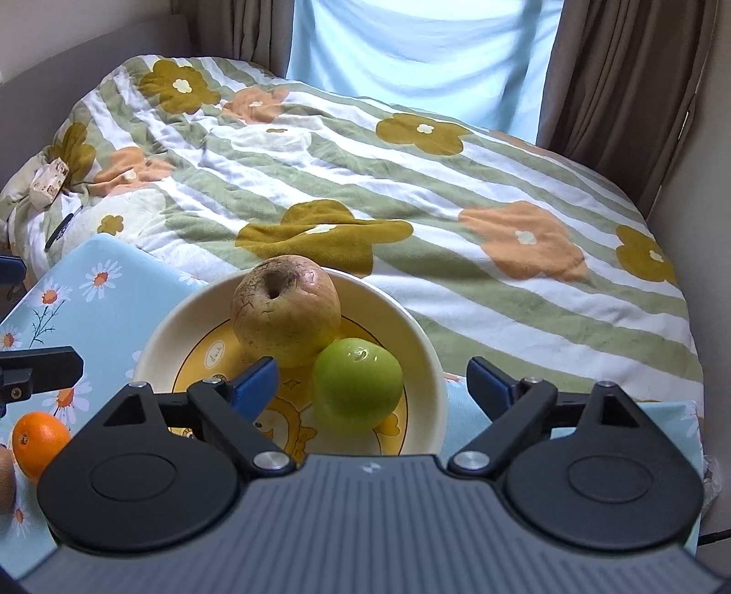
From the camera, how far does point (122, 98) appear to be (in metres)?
0.777

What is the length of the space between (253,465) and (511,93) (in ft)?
4.782

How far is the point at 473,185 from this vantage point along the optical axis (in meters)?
0.758

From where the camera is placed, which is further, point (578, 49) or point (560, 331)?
point (578, 49)

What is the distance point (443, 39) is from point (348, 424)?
1.390 metres

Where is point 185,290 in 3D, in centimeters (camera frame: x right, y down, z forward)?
(-16.2, 0.9, 26.9)

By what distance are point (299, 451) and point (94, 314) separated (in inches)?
9.07

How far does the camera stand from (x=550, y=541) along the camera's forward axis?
0.034 metres

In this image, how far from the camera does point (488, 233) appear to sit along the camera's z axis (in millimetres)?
633

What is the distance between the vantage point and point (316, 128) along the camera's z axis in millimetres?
870

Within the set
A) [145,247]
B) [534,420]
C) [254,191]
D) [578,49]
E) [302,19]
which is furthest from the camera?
[302,19]

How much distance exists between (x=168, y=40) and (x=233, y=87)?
0.503 m

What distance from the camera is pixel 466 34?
102.3 centimetres

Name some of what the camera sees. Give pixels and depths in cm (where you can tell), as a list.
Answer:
- brown fruit (5, 482)
- small green apple (359, 384): 17.5 cm
- cream bowl (425, 347): 21.3 cm
- large brownish apple (285, 310): 18.7 cm

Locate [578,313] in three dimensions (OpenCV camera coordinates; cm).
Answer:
(36.4, 5.8, 51.4)

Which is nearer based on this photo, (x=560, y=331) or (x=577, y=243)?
(x=560, y=331)

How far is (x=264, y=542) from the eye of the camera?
37mm

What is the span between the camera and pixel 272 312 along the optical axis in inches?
7.33
